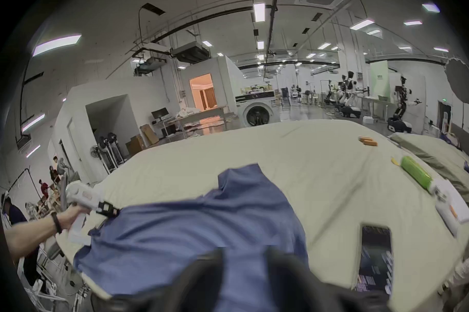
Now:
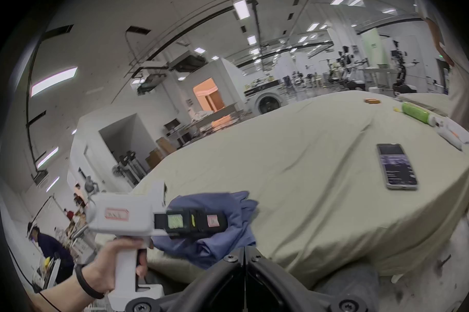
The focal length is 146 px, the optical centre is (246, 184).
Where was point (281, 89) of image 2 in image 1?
[275, 101]
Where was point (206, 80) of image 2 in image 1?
[204, 74]
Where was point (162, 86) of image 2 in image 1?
[160, 71]
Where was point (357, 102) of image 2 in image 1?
[352, 139]
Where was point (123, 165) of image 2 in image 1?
[101, 147]
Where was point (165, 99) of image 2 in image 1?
[159, 86]
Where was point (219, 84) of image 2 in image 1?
[216, 82]
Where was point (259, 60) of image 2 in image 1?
[262, 66]
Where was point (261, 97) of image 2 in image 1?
[252, 105]
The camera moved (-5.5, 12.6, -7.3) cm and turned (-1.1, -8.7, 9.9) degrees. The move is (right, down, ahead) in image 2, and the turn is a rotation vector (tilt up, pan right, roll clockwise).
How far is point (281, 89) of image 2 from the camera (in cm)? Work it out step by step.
Match in image 1: (275, 101)
Lens distortion: too large to triangulate
Estimated depth ≈ 189.5 cm
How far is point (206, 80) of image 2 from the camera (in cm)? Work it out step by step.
Match in image 1: (204, 74)
Lens distortion: too large to triangulate
Estimated depth ≈ 577.0 cm
